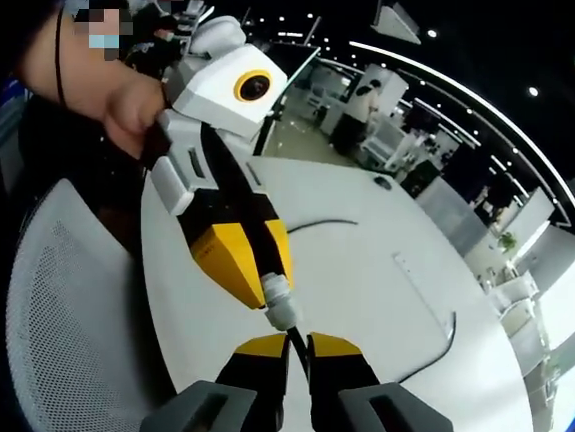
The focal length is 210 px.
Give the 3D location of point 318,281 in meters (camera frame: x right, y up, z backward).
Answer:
(0.059, -0.123, -0.383)

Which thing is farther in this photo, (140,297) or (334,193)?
(334,193)

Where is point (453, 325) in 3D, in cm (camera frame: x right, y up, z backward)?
(49.9, -31.6, -42.2)

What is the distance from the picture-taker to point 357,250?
0.50 metres

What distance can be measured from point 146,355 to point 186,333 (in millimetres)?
71

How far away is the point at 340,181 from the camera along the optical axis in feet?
2.50

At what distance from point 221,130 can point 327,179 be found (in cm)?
60.9

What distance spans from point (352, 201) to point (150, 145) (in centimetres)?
64.2

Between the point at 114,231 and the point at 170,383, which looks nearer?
the point at 170,383

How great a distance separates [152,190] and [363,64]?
5.42m

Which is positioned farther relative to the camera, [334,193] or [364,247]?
[334,193]

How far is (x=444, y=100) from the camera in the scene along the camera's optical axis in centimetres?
318.4

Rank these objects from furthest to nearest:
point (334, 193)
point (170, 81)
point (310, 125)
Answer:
1. point (310, 125)
2. point (334, 193)
3. point (170, 81)

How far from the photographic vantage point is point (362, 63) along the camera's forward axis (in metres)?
3.87

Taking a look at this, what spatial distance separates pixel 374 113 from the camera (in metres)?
2.98

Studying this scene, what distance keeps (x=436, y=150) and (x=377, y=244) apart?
401.5cm

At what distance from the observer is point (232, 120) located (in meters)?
0.14

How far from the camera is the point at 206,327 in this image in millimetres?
246

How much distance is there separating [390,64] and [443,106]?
1.53m

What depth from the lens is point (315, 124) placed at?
4238 mm

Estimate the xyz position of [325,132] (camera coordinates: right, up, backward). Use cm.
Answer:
(74.8, 167.8, -395.8)

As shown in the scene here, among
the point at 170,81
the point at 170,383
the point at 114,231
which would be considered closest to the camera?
the point at 170,81

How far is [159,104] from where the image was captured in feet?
0.35
